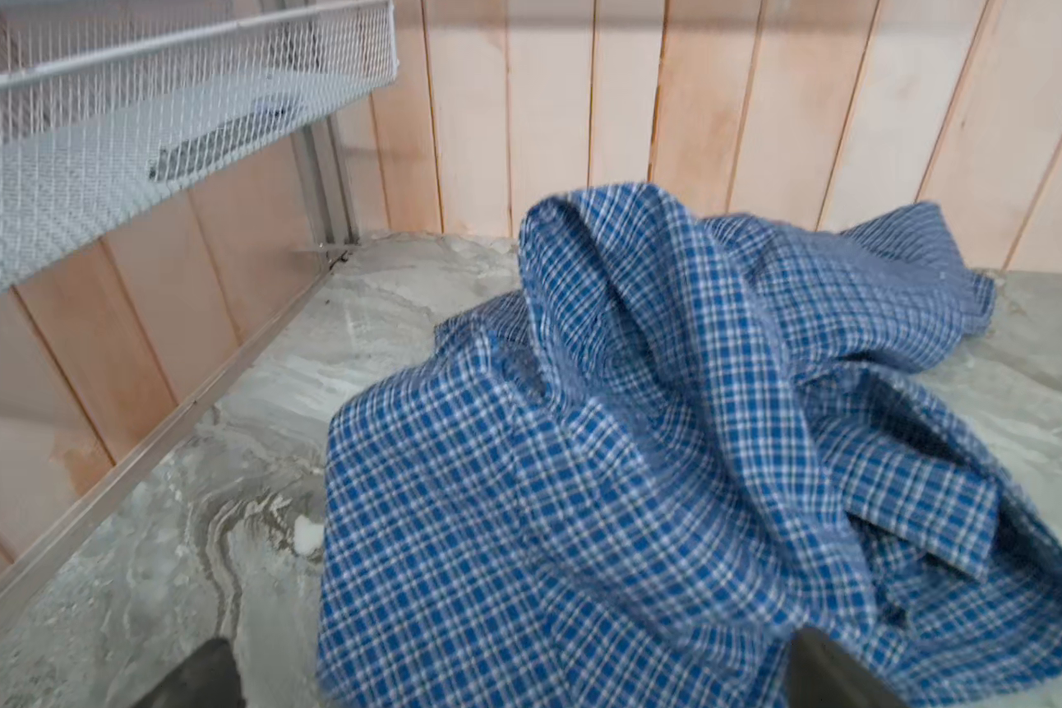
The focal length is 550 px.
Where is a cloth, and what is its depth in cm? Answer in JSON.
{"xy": [661, 469], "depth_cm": 17.7}
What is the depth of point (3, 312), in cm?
28.4
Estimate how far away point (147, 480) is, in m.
0.28
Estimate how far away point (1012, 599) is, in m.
0.19
